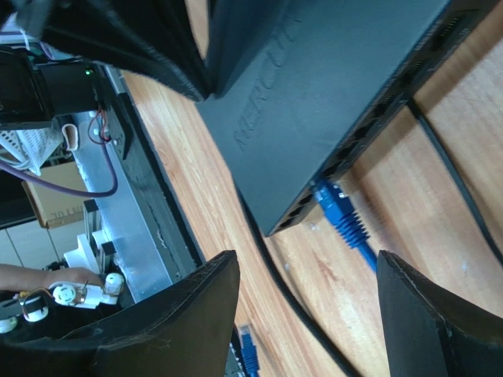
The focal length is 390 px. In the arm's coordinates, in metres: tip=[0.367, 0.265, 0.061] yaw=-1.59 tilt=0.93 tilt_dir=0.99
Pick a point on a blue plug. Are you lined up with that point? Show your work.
Blue plug: pixel (334, 203)
Going straight down, the gripper lands at: (369, 230)
Offset right in the image ≈ -0.016 m
Offset up in the image ≈ 0.010 m
Image right, in the arm's axes = (cos(yaw), sin(yaw)) = (cos(-1.59), sin(-1.59)) = (-0.019, -1.000)
Image up, in the arm's axes = (-sin(yaw), cos(yaw)) = (1.000, -0.019)
Move = offset right * image right + offset up * image up = -0.016 * (-0.019, -1.000) + 0.010 * (1.000, -0.019) = (0.010, 0.016) m
Target = tip + move = (0.367, 0.265) + (0.010, 0.016) = (0.377, 0.281) m
Distance to move = sqrt(0.010^2 + 0.016^2) = 0.019 m
Lined up (within 0.02 m)? 0.019 < 0.02, so yes
